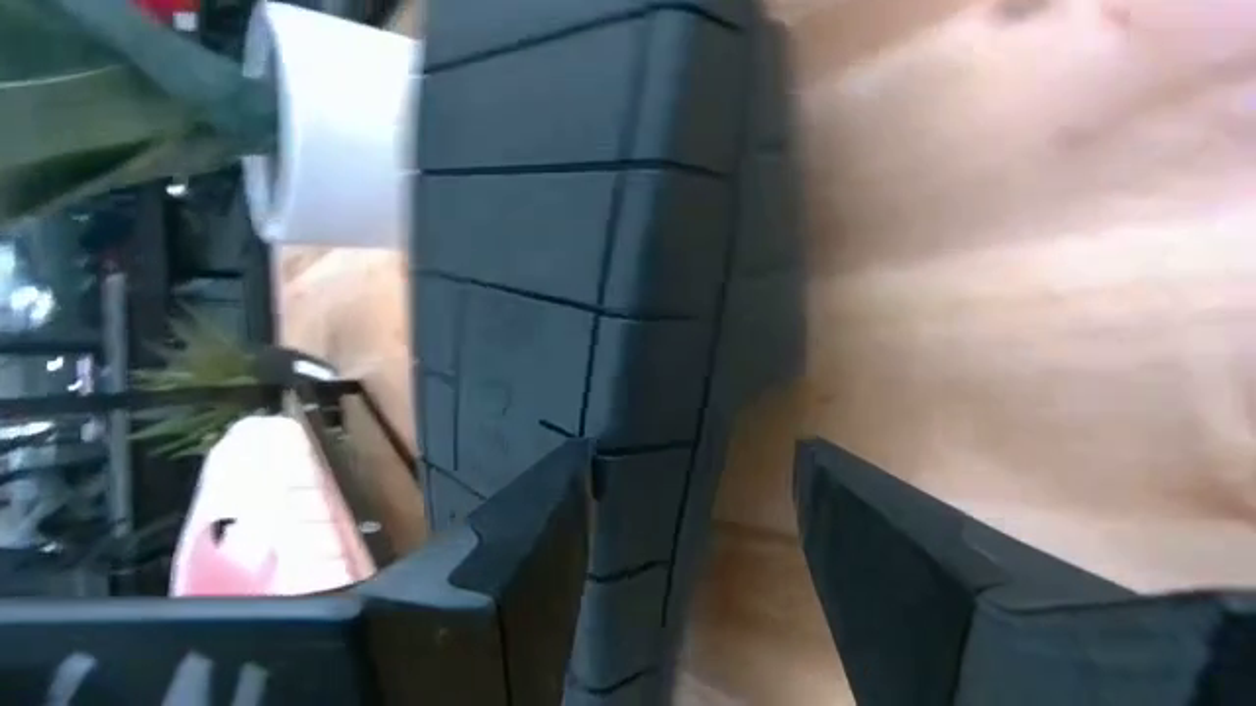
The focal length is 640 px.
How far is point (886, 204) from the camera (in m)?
0.136
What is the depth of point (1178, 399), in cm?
10.0
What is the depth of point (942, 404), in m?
0.128
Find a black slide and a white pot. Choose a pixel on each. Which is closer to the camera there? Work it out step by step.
Black slide: at (609, 301), depth ~ 12.0 cm
White pot: at (324, 187), depth ~ 24.5 cm
Comparison: 12.0 < 24.5
Closer: black slide
